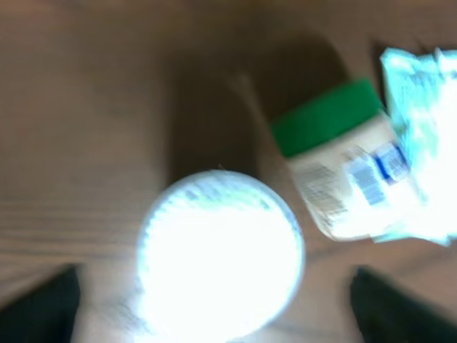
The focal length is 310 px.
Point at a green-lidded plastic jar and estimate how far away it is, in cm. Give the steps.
Position in the image: (334, 134)
Endpoints: (318, 98), (380, 234)
Span in the image = √((380 − 318)² + (234 − 98)²) = 149 px
True span ≈ 8.3 cm
Depth = focal length × true span ÷ span in the image = 310 × 8.3 ÷ 149 = 17.3 cm
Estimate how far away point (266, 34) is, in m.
0.225
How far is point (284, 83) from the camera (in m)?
0.228
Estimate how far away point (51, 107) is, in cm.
22.2
